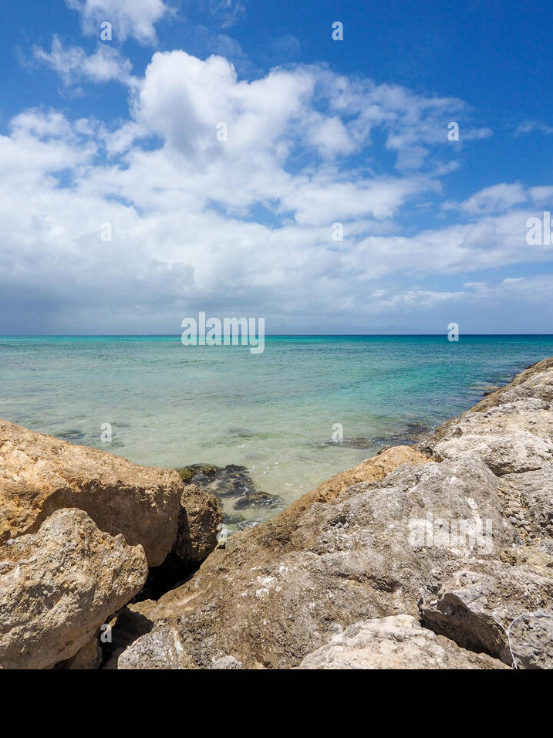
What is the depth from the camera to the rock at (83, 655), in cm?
342.6
